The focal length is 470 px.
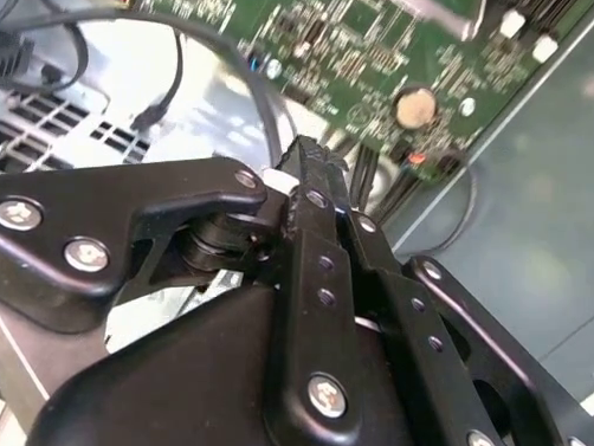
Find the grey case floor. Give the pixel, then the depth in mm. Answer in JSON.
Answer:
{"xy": [567, 191], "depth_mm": 254}

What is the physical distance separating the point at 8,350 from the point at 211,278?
0.169 feet

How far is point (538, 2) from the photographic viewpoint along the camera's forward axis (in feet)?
0.696

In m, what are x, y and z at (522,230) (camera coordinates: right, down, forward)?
(0.125, 0.004, 0.265)

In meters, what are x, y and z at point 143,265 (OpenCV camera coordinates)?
(-0.031, 0.009, 0.094)

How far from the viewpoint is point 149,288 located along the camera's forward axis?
0.325 feet

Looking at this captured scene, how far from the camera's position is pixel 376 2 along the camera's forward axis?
0.213m

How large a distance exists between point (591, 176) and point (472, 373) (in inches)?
7.56

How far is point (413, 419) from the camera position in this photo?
76mm

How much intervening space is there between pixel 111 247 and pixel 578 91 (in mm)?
225

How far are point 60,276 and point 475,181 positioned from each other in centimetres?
20.8

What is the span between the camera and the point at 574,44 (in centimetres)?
21.8

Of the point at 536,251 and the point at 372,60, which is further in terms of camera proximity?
the point at 536,251

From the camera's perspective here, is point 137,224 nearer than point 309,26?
Yes

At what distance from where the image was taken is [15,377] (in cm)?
6.2

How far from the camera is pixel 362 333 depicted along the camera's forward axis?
92 mm

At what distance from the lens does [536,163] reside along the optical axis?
9.48 inches

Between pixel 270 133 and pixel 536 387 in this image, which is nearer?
pixel 536 387
